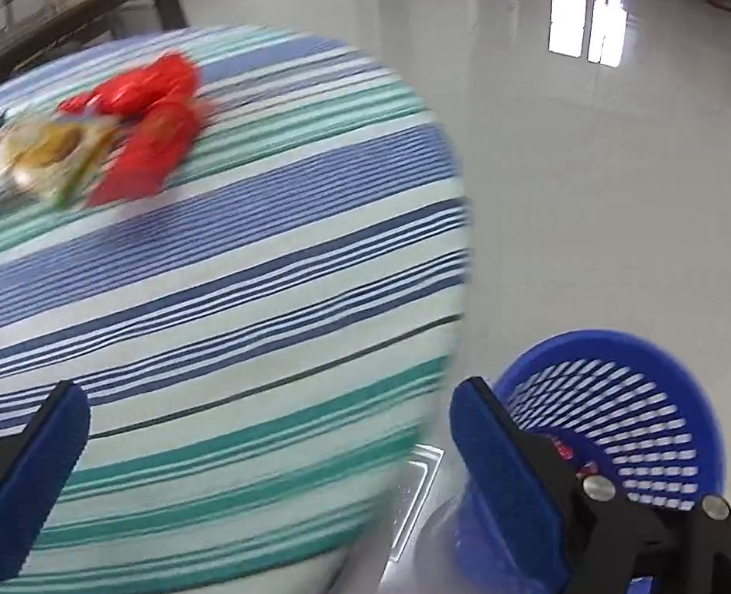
In camera coordinates, point (221, 408) has a depth of 6.3 inches.
The real-world distance between point (519, 49) and point (12, 221) is approximately 67.6 inches.
The depth at point (12, 221) is 9.4 inches.
